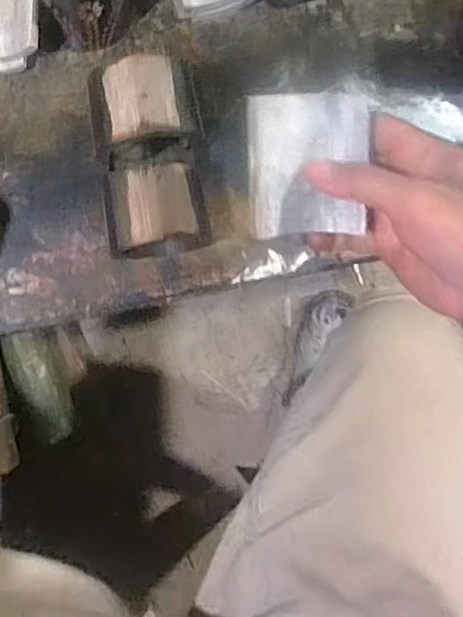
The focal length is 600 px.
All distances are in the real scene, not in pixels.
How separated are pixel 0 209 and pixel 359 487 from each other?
35.4 centimetres

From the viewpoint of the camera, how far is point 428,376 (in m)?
0.549

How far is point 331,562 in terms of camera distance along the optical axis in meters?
0.550

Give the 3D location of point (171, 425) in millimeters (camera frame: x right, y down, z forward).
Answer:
(-104, 165, 1015)

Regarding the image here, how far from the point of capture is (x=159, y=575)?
3.232 feet

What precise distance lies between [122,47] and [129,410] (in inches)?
24.86

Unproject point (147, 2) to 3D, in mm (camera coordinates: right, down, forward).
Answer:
(-76, -288, 516)

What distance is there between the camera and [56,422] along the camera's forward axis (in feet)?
2.838

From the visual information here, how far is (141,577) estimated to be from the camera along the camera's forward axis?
0.979 m

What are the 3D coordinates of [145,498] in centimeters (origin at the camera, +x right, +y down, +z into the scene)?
(-14.0, 26.2, 99.7)

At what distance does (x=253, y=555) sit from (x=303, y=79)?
0.412 m

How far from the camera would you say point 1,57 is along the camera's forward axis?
18.28 inches

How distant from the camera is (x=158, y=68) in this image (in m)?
0.389

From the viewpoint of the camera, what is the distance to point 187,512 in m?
1.008

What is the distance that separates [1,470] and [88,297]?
1.593 feet

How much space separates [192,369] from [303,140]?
69.7 centimetres

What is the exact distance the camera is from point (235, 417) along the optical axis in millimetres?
1027
